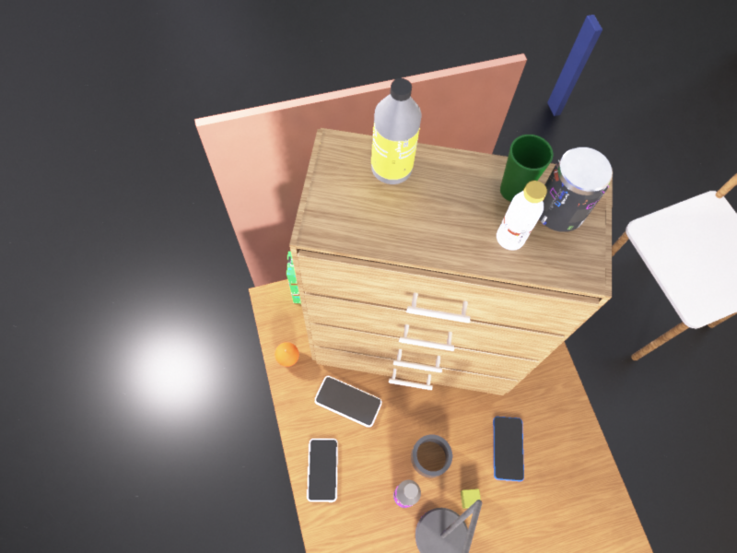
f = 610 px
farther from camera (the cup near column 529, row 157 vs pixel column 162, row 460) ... pixel column 162, row 460
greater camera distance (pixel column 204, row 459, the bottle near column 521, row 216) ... pixel column 204, row 459
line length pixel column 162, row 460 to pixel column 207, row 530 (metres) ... 0.3
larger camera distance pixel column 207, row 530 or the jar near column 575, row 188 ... pixel column 207, row 530
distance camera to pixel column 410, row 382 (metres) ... 1.5
